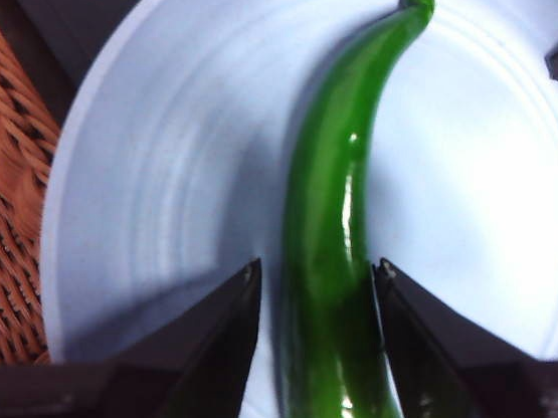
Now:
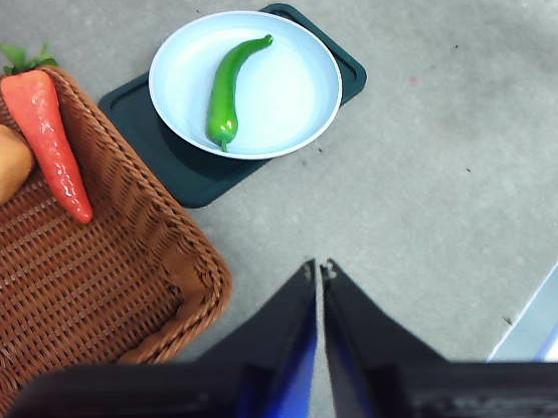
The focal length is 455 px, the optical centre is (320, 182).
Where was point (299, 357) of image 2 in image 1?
on the gripper
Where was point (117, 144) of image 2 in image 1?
out of view
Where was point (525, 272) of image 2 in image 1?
out of view
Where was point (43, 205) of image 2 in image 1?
out of view
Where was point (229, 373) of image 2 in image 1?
on the gripper
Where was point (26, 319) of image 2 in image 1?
out of view
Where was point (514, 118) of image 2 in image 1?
out of view
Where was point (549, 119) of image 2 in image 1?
out of view
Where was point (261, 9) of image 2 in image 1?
out of view
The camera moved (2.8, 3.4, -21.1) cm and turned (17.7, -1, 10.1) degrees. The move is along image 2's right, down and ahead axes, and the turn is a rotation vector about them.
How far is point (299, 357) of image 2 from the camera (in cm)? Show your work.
In image 1: it moves with the camera, so can't triangulate
Estimated depth ≈ 9.6 cm
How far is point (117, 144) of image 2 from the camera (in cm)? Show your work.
In image 1: out of view, so can't triangulate
Estimated depth ≈ 39.0 cm
